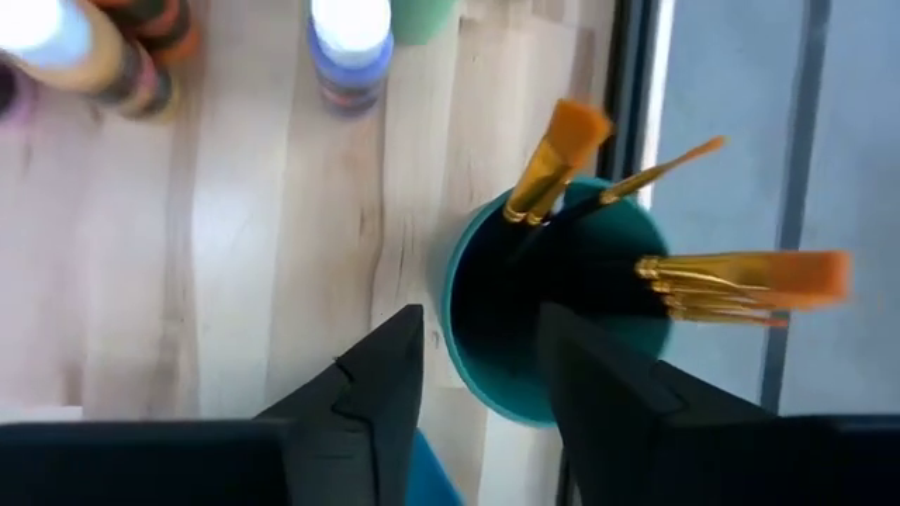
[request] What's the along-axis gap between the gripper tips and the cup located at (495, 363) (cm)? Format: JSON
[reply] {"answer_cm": 6.4}
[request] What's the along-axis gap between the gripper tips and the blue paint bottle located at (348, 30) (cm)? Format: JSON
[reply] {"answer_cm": 7.7}
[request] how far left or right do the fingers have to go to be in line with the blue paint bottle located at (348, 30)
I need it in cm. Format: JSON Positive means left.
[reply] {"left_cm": 4.5}
